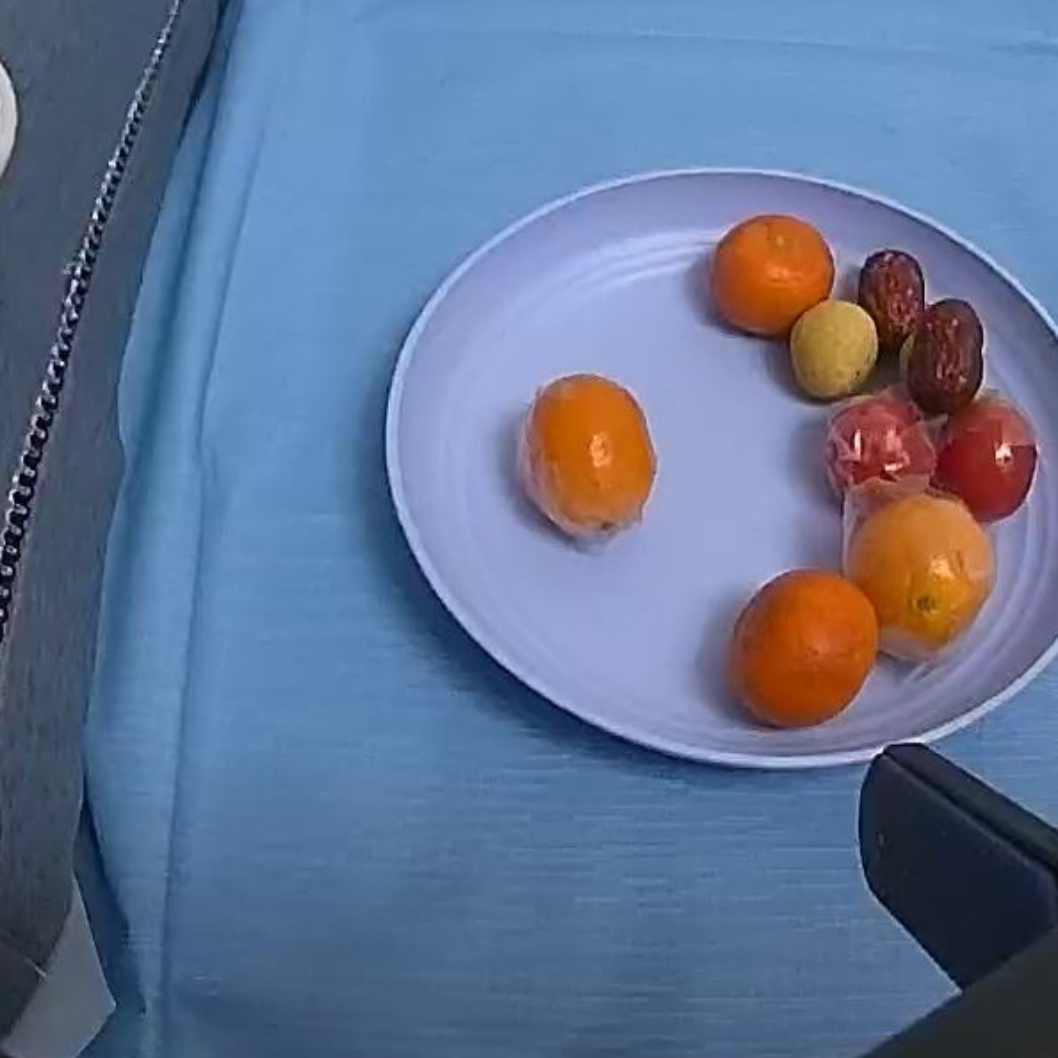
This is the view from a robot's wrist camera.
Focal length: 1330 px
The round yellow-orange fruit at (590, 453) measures 3.5 centimeters across.
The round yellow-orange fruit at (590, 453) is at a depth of 33.9 centimeters.
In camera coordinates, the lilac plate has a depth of 33.7 centimeters.
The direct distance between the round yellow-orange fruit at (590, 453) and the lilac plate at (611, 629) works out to 4.6 centimeters.
